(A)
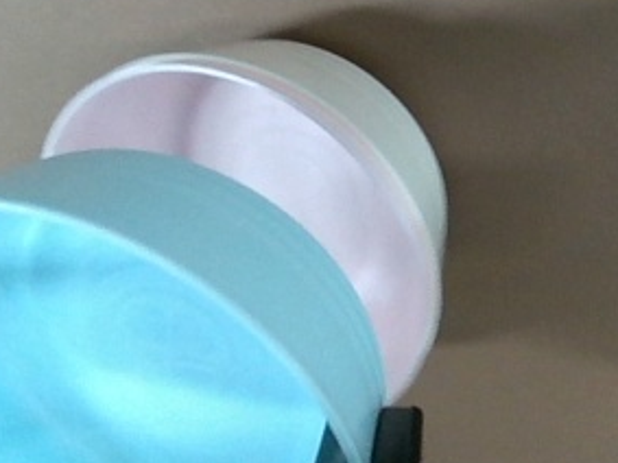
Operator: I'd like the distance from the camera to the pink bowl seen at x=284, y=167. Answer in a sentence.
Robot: I'd say 264 mm.
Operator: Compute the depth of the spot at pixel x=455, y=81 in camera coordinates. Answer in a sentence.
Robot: The camera is 238 mm from the spot at pixel x=455, y=81.
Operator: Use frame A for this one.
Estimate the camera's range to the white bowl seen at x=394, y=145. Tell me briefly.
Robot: 222 mm.
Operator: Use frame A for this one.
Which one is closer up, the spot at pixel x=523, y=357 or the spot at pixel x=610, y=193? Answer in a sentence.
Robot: That's the spot at pixel x=610, y=193.
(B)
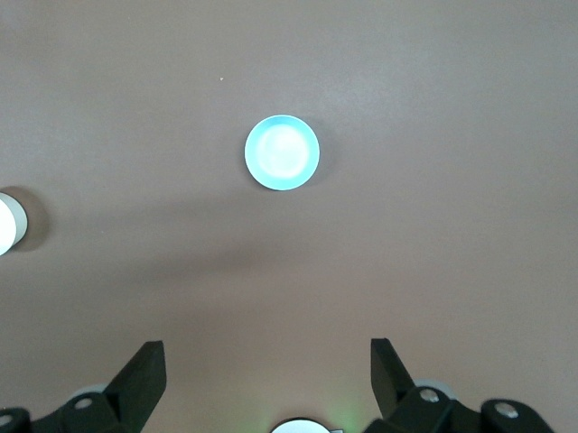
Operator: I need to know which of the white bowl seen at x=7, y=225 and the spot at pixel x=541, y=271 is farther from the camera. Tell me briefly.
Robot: the spot at pixel x=541, y=271
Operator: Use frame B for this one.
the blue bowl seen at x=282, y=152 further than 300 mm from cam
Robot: Yes
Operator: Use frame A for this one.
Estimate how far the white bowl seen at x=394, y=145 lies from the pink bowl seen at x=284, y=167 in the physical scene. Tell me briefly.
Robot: About 52 mm.
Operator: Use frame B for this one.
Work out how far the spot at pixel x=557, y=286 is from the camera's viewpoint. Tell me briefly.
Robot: 660 mm from the camera.
